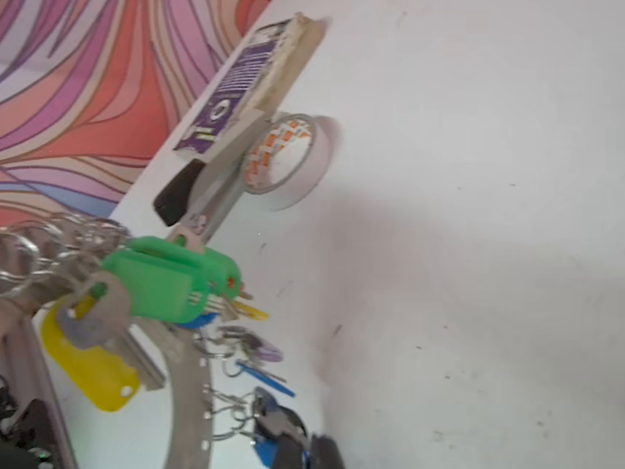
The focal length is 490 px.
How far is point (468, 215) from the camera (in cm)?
32.3
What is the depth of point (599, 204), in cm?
27.4
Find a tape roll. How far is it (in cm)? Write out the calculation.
Pixel: (291, 155)
Opposite edges: (253, 201), (321, 125)
Apparent span = sqrt((321 - 253)^2 + (201 - 125)^2) = 102 px
Actual span ≈ 8.9 cm
Distance = focal length * actual span / apparent span = 490 * 8.9 / 102 = 42.8 cm
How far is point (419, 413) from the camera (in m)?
0.269
